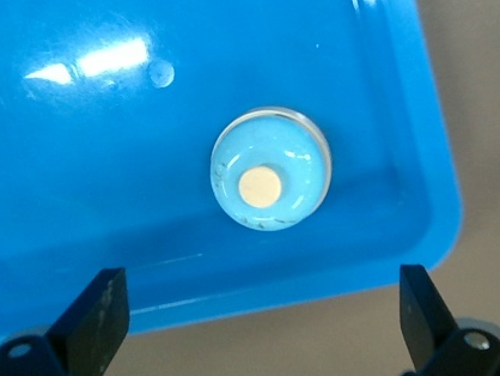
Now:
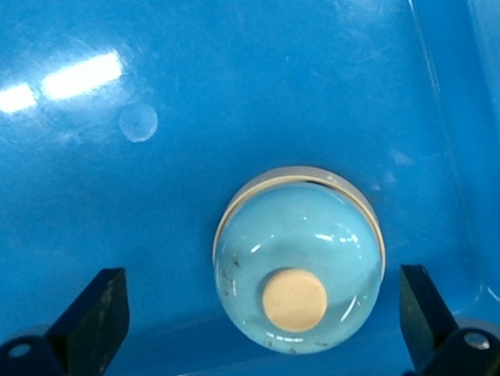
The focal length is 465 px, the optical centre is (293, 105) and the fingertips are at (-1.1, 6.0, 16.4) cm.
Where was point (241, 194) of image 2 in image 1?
[231, 124]
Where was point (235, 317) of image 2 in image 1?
[221, 201]
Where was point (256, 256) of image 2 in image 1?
[236, 161]
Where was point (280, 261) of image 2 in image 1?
[252, 163]
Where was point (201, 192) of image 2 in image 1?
[204, 124]
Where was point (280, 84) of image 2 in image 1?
[262, 46]
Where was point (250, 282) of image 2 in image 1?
[232, 176]
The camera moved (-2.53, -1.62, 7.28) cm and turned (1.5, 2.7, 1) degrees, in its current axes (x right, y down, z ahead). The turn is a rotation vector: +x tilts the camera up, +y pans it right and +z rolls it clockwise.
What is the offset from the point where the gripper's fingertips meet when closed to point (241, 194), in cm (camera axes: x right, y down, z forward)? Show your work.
In image 1: (231, 124)
Lens distortion: small
Corrected for the turn = (231, 124) rotated by (-1.5, -2.7, -1) degrees = (209, 138)
Parallax in y = 138 − 194 = -56 px
Pixels from centre = 138 − 105 = 33 px
Depth = (focal length × move down − pixels from centre × move ahead) / parallax = (465 × (-1.62) − 33 × 7.28) / (-56) = (-753.3 − 240.24) / (-56) = -993.54 / (-56) = 17.7 cm
Right of the camera = (x − centre x) × depth / focal length = (241 − 293) × 17.7 / 465 = -2.0 cm
Down from the camera = (y − centre y) × depth / focal length = (194 − 105) × 17.7 / 465 = 3.4 cm
From the fingertips = (right, down, depth) − fingertips = (-2.0, 3.4, 17.7) − (-1.1, 6.0, 16.4) = (-0.9, -2.6, 1.3) cm
Would closing now pinch that exact spot? no
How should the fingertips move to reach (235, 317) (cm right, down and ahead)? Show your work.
In image 1: (221, 201)
Lens distortion: small
Corrected for the turn = (221, 201) rotated by (-1.5, -2.7, -1) degrees = (200, 216)
Parallax in y = 216 − 317 = -101 px
Pixels from centre = 216 − 105 = 111 px
Depth = (focal length × move down − pixels from centre × move ahead) / parallax = (465 × (-1.62) − 111 × 7.28) / (-101) = (-753.3 − 808.08) / (-101) = -1561.38 / (-101) = 15.5 cm
Right of the camera = (x − centre x) × depth / focal length = (235 − 293) × 15.5 / 465 = -1.9 cm
Down from the camera = (y − centre y) × depth / focal length = (317 − 105) × 15.5 / 465 = 7.1 cm
From the fingertips = (right, down, depth) − fingertips = (-1.9, 7.1, 15.5) − (-1.1, 6.0, 16.4) = (-0.8, 1.1, -0.9) cm
Would closing now pinch that exact spot? yes
